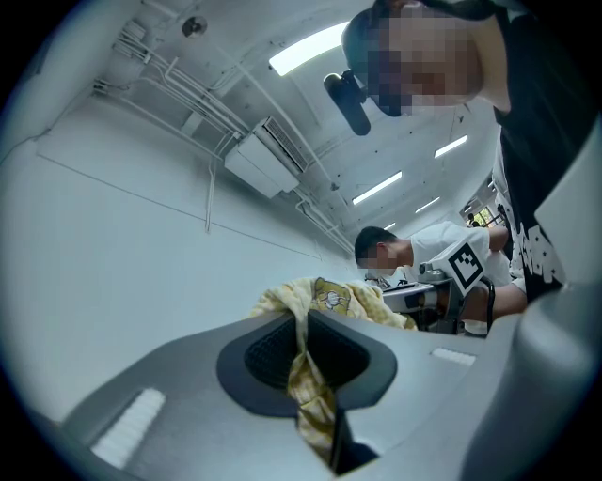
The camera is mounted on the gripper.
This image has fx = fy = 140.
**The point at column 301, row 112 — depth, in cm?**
About 159.7 centimetres.

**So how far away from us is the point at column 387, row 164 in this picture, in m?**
Its depth is about 3.099 metres.

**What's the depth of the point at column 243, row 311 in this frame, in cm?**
The depth is 105.8 centimetres.

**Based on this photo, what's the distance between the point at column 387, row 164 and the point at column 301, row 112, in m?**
I get 2.662 metres.

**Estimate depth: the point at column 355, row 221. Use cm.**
Roughly 523.9 centimetres from the viewpoint.

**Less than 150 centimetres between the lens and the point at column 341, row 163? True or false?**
False.

